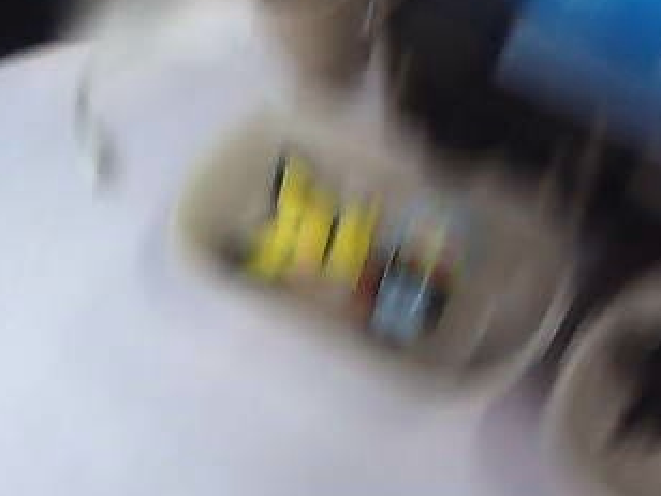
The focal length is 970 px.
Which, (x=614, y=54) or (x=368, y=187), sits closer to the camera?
(x=614, y=54)

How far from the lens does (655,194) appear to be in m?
0.45

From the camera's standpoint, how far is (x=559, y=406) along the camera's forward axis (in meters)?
0.41

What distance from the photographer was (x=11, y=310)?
1.712 ft

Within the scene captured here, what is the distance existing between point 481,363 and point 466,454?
0.04 metres

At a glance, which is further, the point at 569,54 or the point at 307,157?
the point at 307,157

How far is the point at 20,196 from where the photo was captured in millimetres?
559

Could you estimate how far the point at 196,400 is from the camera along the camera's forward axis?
48.4 cm

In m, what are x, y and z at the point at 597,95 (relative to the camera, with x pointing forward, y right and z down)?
(0.397, 0.104, -0.061)

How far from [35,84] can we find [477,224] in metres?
0.30

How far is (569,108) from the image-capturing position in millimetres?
410

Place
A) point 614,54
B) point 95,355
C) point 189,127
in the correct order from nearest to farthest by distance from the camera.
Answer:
1. point 614,54
2. point 95,355
3. point 189,127

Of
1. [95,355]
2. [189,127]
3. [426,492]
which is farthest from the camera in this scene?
[189,127]

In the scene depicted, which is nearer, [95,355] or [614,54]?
[614,54]

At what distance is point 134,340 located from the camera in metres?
0.50

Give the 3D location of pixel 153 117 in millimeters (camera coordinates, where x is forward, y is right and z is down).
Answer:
(576, -106, -78)

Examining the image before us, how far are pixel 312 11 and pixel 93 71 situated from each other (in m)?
0.17

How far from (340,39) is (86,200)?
0.17m

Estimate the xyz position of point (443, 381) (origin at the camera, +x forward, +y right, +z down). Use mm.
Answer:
(471, 51, 61)

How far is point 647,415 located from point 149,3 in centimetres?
38.4

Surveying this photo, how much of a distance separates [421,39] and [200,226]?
152 millimetres

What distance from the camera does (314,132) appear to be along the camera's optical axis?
507mm

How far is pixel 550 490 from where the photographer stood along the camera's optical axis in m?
0.45
